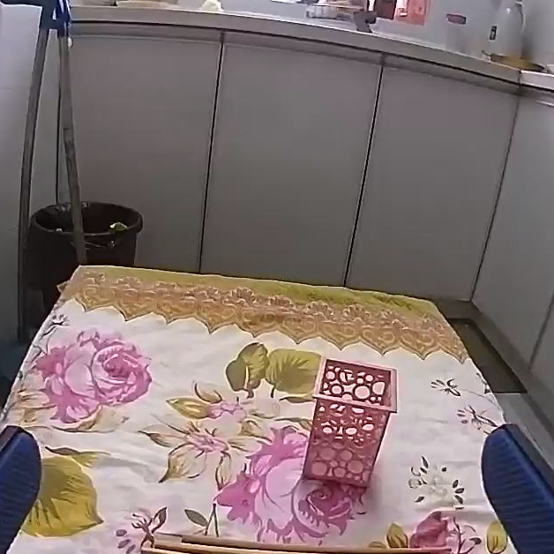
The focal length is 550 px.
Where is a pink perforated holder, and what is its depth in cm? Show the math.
Pixel: (355, 398)
Endpoints: (313, 417), (385, 430)
Apparent size = sqrt((385 - 313)**2 + (430 - 417)**2) = 73 px
Real size ~ 7.1 cm
Depth = focal length * real size / apparent size = 550 * 7.1 / 73 = 53.5 cm
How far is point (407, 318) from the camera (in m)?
0.841
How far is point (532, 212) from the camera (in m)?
1.277
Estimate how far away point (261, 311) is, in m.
0.799
